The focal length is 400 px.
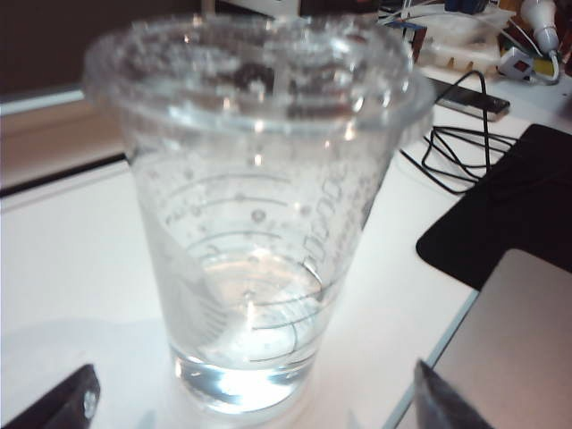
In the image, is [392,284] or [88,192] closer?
[392,284]

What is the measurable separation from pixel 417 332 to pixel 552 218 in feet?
0.609

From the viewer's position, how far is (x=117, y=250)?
0.830 ft

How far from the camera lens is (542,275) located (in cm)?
24.4

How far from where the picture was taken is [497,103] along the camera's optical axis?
1.785 ft

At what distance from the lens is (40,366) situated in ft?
0.609

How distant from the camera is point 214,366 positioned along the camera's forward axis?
0.148 meters

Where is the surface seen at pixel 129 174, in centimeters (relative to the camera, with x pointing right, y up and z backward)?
(-13.1, 3.3, -32.5)

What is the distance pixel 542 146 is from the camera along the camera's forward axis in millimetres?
455

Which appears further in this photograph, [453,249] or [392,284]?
[453,249]

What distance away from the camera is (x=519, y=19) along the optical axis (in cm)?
79.8

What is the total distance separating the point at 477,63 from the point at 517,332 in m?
0.588

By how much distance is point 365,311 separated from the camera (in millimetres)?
235

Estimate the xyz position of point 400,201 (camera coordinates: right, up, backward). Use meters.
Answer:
(0.089, 0.012, -0.338)

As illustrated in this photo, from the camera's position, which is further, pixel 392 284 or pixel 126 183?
pixel 126 183

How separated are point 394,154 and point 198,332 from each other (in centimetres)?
30.9

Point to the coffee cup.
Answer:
(258,224)

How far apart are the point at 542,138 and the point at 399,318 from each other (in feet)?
1.188
